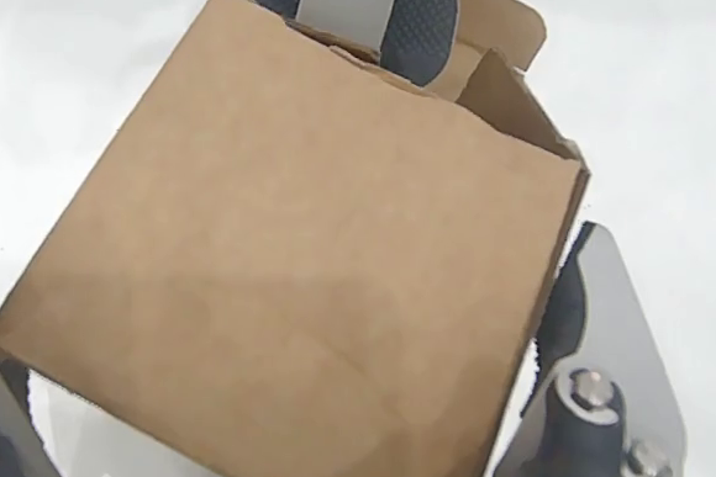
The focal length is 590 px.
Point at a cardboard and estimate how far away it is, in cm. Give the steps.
Position in the image: (296, 273)
Opposite edges: (134, 109), (533, 329)
Size in the image = √((533 - 134)² + (329 - 109)²) = 456 px
Actual size ≈ 7.8 cm
Distance from the camera = focal length · actual size / size in the image = 590 · 7.8 / 456 = 10.1 cm
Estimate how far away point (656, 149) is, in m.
0.212
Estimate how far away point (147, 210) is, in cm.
9.8
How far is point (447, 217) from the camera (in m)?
0.103
